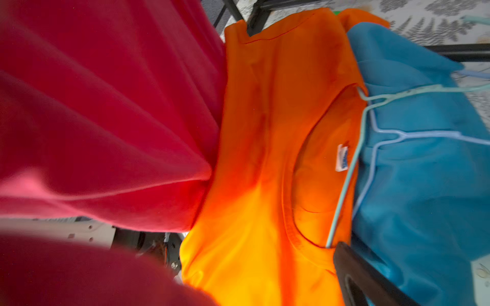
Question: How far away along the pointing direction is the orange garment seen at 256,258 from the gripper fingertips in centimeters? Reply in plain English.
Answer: To be level with the orange garment, the gripper must still advance 5.7 cm.

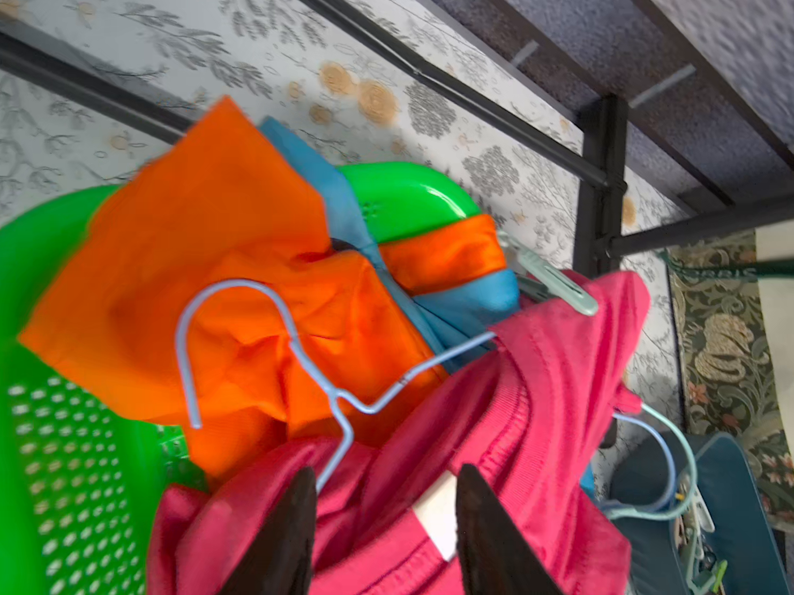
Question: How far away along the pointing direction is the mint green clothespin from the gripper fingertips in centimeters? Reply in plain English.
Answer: To be level with the mint green clothespin, the gripper must still advance 13.7 cm.

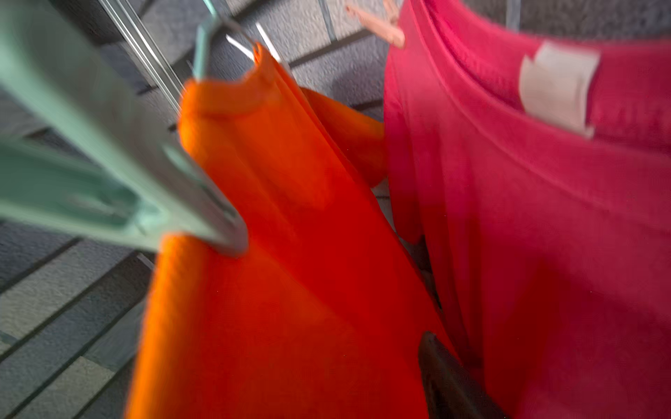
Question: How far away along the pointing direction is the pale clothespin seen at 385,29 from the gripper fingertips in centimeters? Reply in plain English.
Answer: To be level with the pale clothespin seen at 385,29, the gripper must still advance 19.2 cm.

